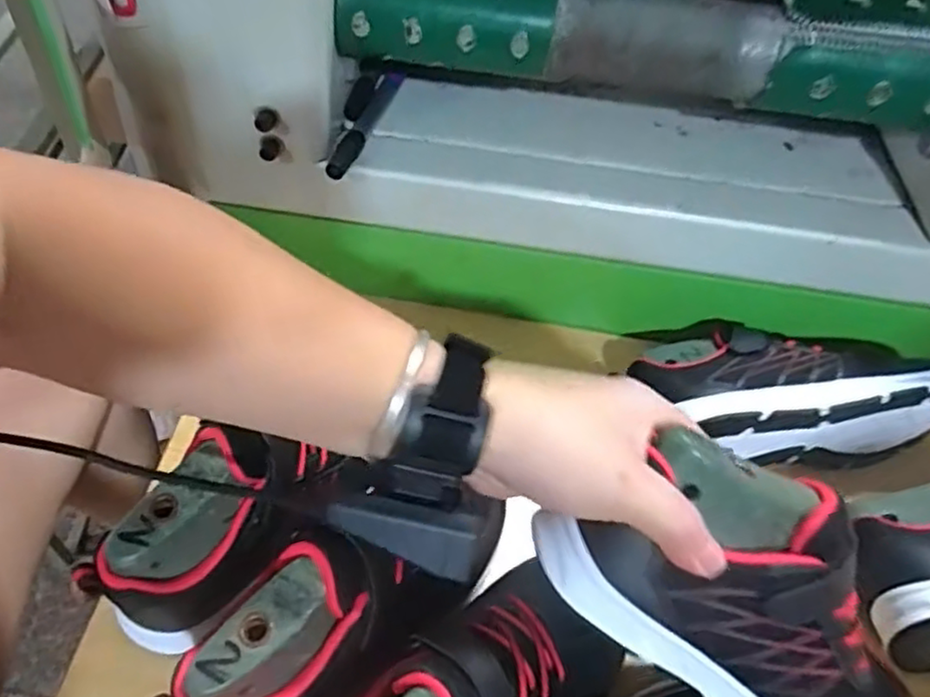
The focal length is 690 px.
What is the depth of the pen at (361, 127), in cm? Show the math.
Opposite edges: (392, 69), (328, 178)
Real size across the line of sight: about 9.5 cm
Size in pixels = sqrt((392 - 328)^2 + (178 - 69)^2) = 126 px
Depth = focal length * real size / size in pixels = 690 * 9.5 / 126 = 52.0 cm
